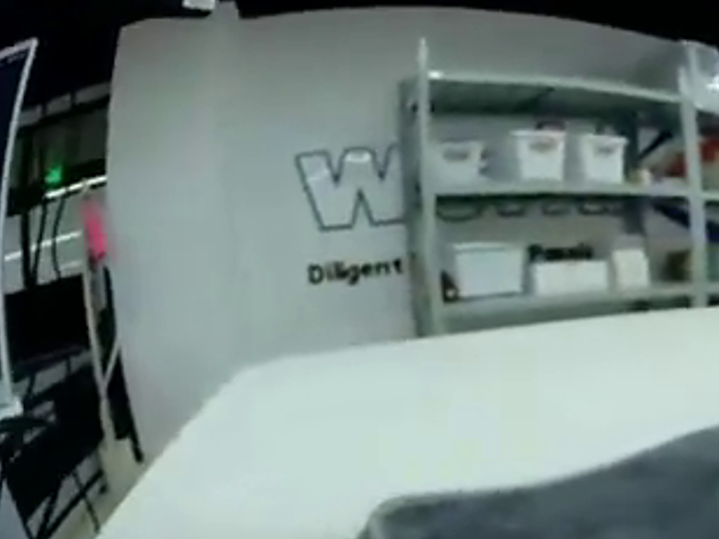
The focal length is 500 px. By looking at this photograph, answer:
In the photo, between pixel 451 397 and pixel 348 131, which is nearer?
pixel 451 397

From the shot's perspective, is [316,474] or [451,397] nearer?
[316,474]

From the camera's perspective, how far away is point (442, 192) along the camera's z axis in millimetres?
2246

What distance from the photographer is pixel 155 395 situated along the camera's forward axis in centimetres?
252.6

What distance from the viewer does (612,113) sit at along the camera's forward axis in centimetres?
268.4

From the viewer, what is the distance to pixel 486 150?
2405 mm

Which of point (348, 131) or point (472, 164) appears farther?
point (348, 131)

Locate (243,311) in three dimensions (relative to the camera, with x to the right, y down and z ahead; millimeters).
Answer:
(-650, 206, 2723)

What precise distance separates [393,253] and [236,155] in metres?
1.080

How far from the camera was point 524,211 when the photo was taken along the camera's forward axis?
2.890 meters

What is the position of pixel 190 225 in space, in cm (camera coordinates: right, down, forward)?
(-93.1, -27.2, 260.2)

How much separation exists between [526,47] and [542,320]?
5.964 ft

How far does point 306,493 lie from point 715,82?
3244 mm

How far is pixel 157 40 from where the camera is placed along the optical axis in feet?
8.338

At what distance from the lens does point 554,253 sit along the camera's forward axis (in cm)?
289.7

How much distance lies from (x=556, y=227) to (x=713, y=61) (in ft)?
5.066

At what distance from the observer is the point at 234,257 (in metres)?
2.727
